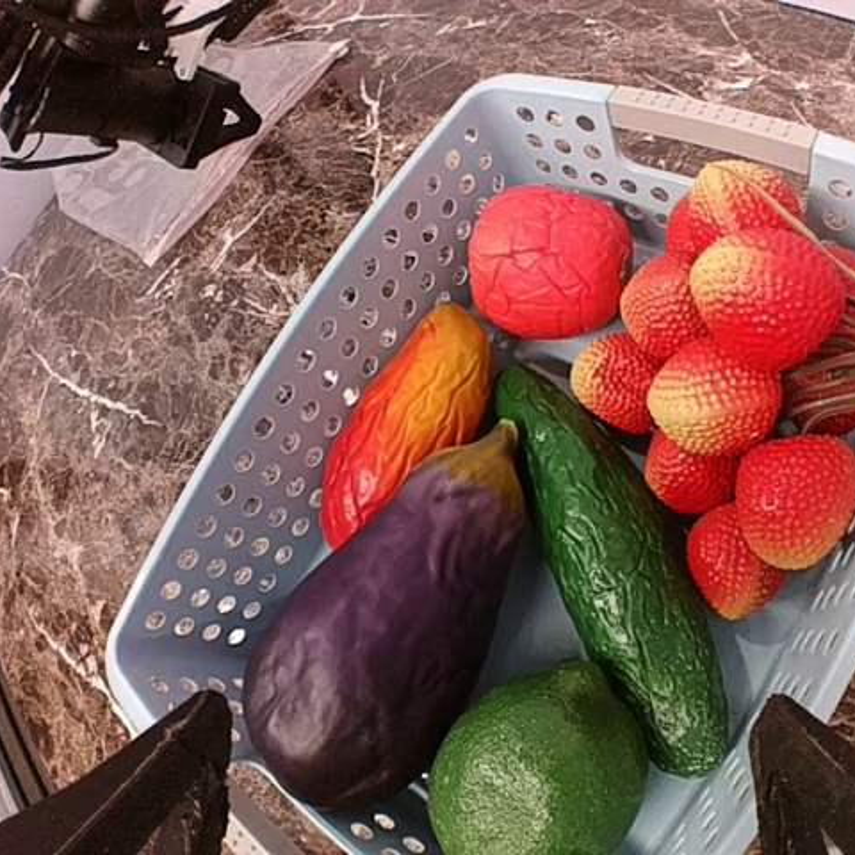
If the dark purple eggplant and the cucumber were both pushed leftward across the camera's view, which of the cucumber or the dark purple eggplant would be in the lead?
the dark purple eggplant
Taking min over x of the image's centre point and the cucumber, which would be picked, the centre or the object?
the centre
